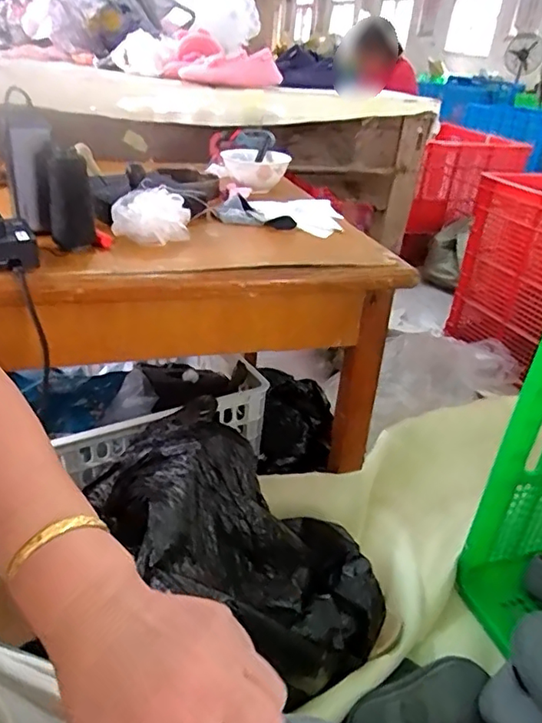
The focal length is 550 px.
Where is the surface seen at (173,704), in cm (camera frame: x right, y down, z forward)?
(-4.4, 15.2, 24.7)

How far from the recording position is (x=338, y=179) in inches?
53.74

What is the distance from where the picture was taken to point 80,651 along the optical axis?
27.4cm

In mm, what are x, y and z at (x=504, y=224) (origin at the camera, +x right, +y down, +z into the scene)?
(669, -392, 1579)

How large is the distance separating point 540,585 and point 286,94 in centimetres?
114.1

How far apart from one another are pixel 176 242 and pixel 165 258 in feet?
0.154

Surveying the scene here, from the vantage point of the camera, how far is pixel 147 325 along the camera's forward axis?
0.640 m

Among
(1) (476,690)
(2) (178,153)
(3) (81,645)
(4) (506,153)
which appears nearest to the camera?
(3) (81,645)

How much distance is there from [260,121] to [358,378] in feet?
2.350

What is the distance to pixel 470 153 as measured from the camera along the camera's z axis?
7.716 ft

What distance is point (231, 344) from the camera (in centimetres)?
71.7

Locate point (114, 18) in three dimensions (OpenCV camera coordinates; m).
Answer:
(-0.429, -0.943, 1.518)

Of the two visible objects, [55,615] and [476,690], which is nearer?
[55,615]

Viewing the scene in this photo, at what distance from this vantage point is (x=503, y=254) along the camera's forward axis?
62.45 inches

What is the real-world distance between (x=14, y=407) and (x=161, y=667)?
0.634 feet

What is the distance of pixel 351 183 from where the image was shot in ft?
4.413

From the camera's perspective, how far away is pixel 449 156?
2.454 meters

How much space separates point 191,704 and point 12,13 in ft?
8.248

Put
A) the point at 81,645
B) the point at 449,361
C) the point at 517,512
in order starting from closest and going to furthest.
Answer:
the point at 81,645, the point at 517,512, the point at 449,361

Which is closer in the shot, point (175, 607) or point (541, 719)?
point (175, 607)

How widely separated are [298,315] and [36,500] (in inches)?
16.92

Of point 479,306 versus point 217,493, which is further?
point 479,306

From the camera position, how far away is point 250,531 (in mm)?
672
